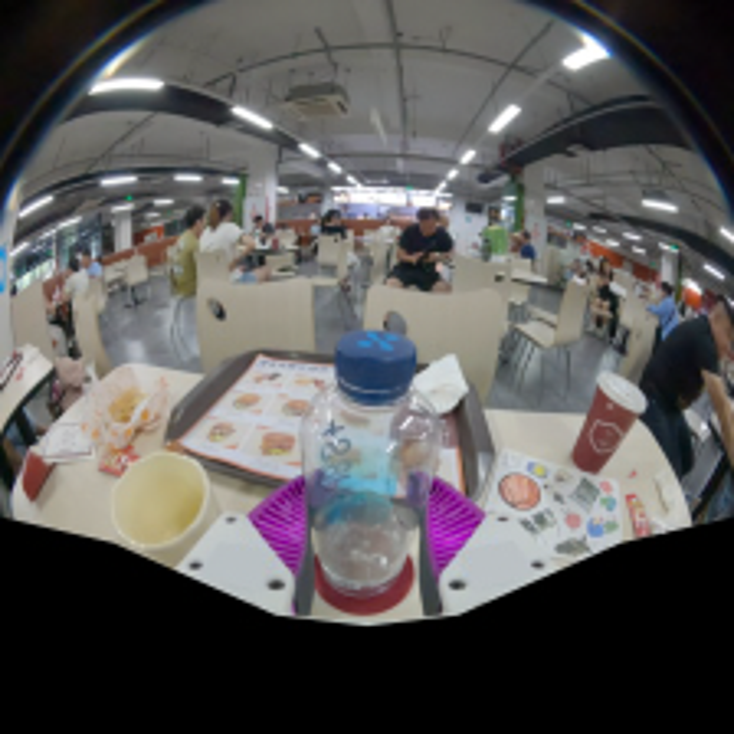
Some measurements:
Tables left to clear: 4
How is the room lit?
It is lit by bright white strip lights on the ceiling.

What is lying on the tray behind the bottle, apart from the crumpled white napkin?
A paper liner printed with pictures of burgers is lying on the tray.

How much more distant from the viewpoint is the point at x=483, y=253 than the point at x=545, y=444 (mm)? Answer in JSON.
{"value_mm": 1664}

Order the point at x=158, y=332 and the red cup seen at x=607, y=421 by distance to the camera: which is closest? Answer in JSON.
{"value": "red cup seen at x=607, y=421"}

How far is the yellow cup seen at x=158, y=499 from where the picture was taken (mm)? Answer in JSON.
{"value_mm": 176}

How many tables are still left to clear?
4 tables

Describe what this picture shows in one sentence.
A fisheye view from a gripper shows a clear bottle, a tray and some cups on a table in a busy fast-food style dining area.

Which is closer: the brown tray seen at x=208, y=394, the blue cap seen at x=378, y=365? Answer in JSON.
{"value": "blue cap"}

